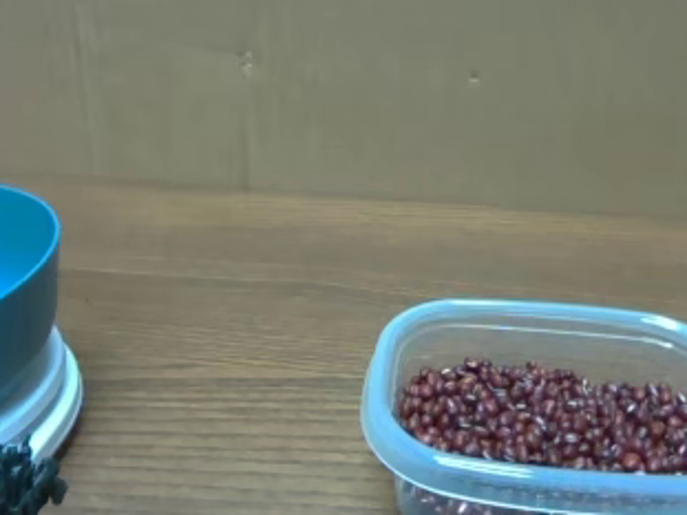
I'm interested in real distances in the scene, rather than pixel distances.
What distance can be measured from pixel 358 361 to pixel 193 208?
10.16 inches

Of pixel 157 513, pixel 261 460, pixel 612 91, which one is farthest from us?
pixel 612 91

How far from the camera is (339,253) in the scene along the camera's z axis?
0.550m

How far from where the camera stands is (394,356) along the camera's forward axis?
1.032 feet

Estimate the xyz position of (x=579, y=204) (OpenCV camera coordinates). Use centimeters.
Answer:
(20.6, -4.6, 61.1)

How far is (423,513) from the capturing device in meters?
0.281

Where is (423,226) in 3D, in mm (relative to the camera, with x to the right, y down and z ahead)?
(66, -26, 589)

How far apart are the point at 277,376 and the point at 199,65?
1.023 feet

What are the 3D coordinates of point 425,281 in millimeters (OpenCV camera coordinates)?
(58, 17, 508)

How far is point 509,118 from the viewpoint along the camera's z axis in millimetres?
587

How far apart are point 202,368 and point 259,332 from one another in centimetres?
4.6

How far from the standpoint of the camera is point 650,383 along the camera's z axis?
337 millimetres

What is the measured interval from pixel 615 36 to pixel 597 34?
0.014 m

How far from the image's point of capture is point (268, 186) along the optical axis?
0.651 meters

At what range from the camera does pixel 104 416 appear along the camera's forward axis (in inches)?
15.35

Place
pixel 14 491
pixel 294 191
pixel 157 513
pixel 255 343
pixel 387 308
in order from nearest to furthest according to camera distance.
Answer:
pixel 14 491 → pixel 157 513 → pixel 255 343 → pixel 387 308 → pixel 294 191

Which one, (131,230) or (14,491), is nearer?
(14,491)

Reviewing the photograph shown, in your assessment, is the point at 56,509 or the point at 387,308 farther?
the point at 387,308

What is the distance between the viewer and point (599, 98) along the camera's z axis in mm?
567

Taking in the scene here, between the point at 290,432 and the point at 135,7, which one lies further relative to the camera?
the point at 135,7

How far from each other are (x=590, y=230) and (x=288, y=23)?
302 mm

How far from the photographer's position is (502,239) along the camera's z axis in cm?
56.9

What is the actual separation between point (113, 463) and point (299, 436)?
0.295 feet
